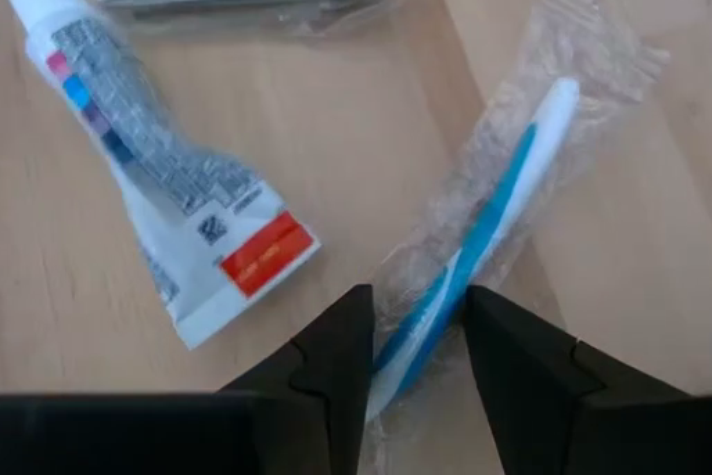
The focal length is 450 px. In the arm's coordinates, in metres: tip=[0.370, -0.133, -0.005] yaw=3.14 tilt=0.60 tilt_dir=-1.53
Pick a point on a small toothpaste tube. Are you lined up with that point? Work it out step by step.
Small toothpaste tube: pixel (155, 186)
Spot straight below the gripper: (421, 309)
Error right in the picture: about -0.057 m
Error up in the picture: about 0.025 m
Picture right, in the arm's axes = (cos(yaw), sin(yaw)) = (cos(3.14), sin(3.14)) = (-1.000, 0.002)
Picture up, in the arm's axes = (-sin(yaw), cos(yaw)) = (-0.002, -1.000)
Move = error right * picture right + error up * picture up = -0.057 * (-1.000, 0.002) + 0.025 * (-0.002, -1.000) = (0.057, -0.025) m
New position = tip + move = (0.370, -0.133) + (0.057, -0.025) = (0.427, -0.158) m
Length of the move = sqrt(0.057^2 + (-0.025)^2) = 0.062 m
Lined up (within 0.02 m)? 0.062 >= 0.02, so no
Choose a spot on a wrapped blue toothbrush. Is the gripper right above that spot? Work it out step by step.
Wrapped blue toothbrush: pixel (481, 255)
Spot straight below the gripper: (421, 309)
Error right in the picture: about 0.015 m
Error up in the picture: about 0.012 m
Picture right, in the arm's axes = (cos(yaw), sin(yaw)) = (cos(3.14), sin(3.14)) = (-1.000, 0.002)
Picture up, in the arm's axes = (-sin(yaw), cos(yaw)) = (-0.002, -1.000)
Move = error right * picture right + error up * picture up = 0.015 * (-1.000, 0.002) + 0.012 * (-0.002, -1.000) = (-0.015, -0.012) m
New position = tip + move = (0.370, -0.133) + (-0.015, -0.012) = (0.355, -0.145) m
Length of the move = sqrt((-0.015)^2 + (-0.012)^2) = 0.019 m
Lined up (within 0.02 m)? 0.019 < 0.02, so yes
